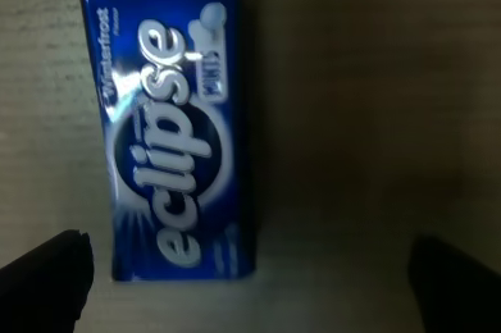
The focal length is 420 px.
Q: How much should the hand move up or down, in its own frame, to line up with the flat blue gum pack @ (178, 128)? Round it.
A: Up by 2 cm.
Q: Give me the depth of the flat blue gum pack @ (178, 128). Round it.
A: 10 cm.
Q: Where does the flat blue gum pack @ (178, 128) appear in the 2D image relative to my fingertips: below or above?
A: Above.
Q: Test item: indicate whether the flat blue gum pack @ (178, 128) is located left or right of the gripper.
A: Left.
